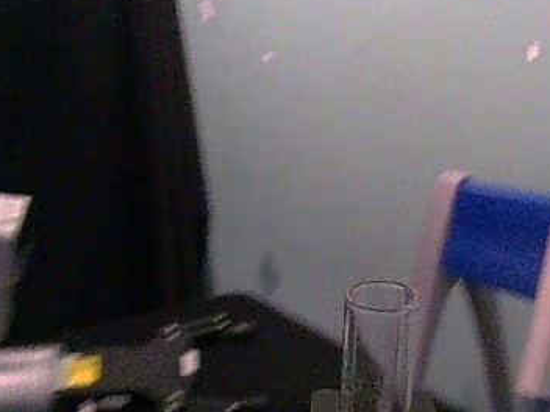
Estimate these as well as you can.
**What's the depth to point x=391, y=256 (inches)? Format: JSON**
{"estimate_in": 27.3}

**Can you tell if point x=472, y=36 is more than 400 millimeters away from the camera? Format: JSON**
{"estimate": true}

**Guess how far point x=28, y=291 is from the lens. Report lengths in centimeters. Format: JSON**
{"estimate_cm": 106.4}

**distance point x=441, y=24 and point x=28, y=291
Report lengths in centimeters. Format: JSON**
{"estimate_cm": 81.0}

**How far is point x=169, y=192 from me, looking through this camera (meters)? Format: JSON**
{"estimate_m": 1.092}

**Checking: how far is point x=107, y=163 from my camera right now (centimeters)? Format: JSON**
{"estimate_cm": 109.5}

